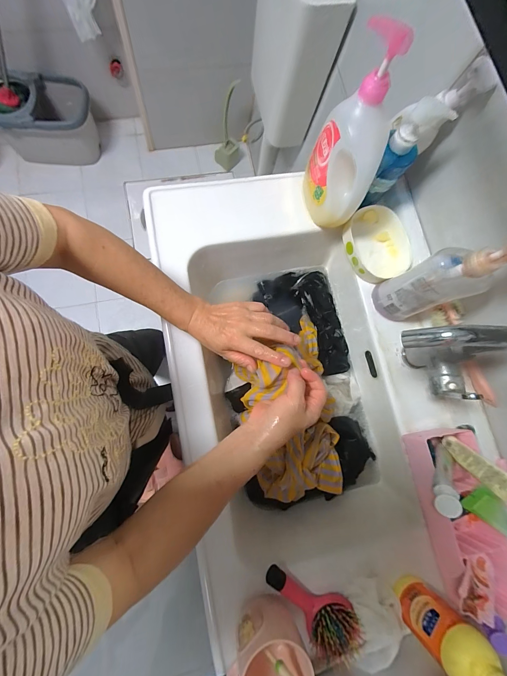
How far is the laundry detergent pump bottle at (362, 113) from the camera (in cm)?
41.7
